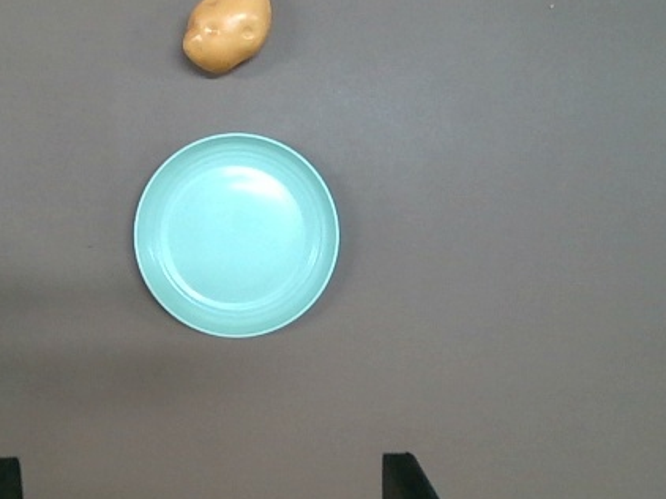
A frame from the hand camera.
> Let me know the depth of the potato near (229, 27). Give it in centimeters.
About 54.8 cm.
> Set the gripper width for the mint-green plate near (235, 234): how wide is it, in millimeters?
About 201 mm.
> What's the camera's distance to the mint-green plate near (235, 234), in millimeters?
About 604 mm.
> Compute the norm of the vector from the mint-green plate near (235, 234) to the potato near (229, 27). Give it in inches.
About 7.7 in.
